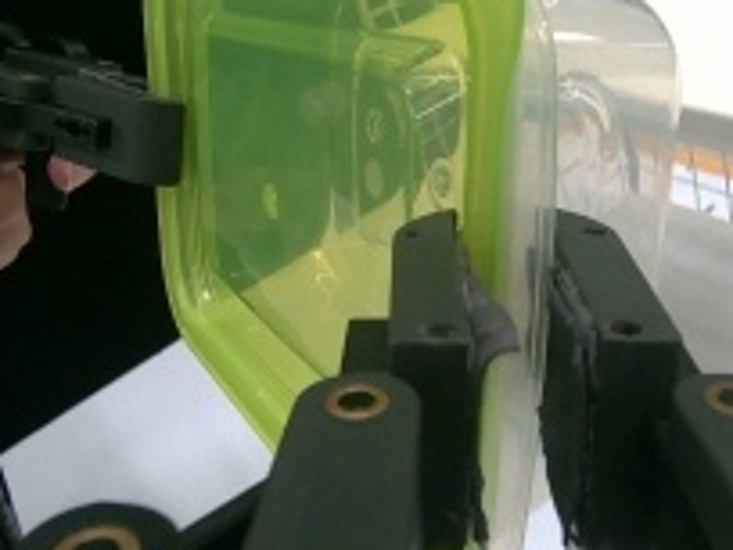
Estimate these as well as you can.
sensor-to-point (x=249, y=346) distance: 0.20 m
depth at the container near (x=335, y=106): 0.17 m
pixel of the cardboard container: Not found
